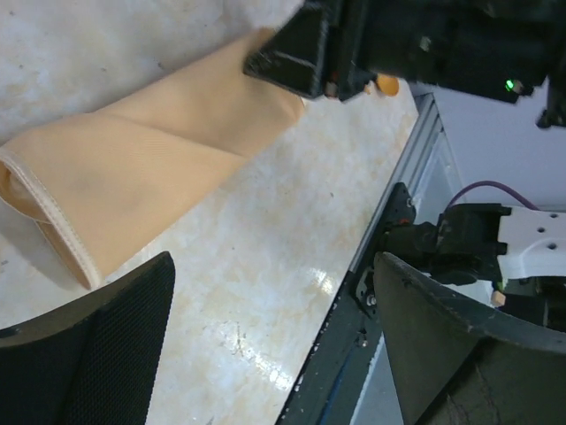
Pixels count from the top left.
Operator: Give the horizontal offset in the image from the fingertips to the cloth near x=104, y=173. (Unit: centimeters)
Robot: left: 9.8 cm
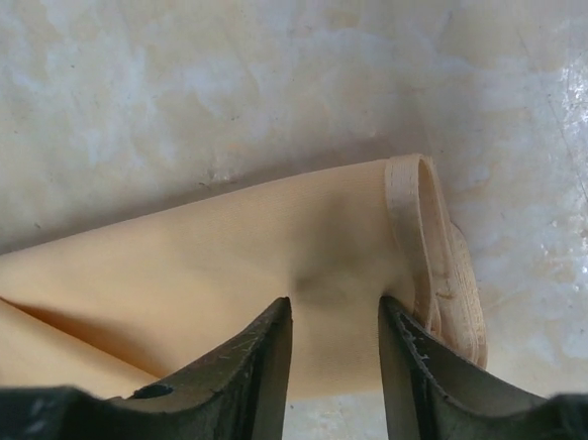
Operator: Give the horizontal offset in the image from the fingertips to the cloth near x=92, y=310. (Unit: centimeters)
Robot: left: 10.0 cm
